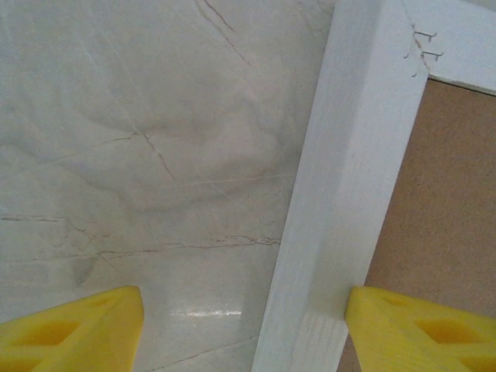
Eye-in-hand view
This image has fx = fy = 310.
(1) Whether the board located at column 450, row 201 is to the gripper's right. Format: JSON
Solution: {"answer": true}
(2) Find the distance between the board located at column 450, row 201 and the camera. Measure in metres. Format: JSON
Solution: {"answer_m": 0.110}
